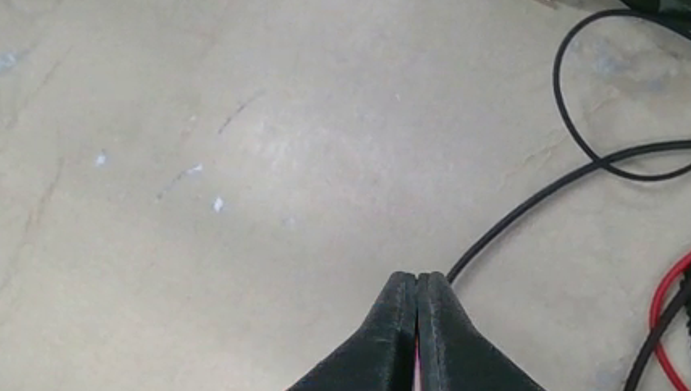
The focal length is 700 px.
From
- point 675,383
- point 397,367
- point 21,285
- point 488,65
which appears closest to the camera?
point 397,367

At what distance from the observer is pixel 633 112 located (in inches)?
10.85

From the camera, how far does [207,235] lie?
1.105 ft

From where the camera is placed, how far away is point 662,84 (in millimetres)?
273

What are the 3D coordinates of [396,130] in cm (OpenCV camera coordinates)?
(2.3, -2.9, 31.1)

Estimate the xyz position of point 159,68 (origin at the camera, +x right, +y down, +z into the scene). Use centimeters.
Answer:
(-9.1, -6.2, 36.1)

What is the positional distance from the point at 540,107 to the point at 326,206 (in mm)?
103

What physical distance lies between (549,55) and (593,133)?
39 mm

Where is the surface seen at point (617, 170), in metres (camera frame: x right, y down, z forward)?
(0.104, -0.010, 0.258)

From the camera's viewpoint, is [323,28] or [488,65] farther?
[323,28]

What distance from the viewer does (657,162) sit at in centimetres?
26.9

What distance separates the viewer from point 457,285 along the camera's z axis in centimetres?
29.1

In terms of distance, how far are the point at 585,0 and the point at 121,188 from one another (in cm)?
23.4

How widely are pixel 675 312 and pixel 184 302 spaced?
0.216 metres

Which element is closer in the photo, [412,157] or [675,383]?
[675,383]

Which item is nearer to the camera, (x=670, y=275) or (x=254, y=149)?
(x=670, y=275)

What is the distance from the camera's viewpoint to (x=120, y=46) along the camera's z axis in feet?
1.218

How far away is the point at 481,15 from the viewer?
305 millimetres

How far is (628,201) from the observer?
271 millimetres

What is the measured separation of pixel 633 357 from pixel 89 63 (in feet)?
0.977

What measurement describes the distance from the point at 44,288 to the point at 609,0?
0.300m

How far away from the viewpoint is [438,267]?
29.5 centimetres

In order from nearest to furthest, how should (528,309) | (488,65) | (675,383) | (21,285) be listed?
1. (675,383)
2. (528,309)
3. (488,65)
4. (21,285)
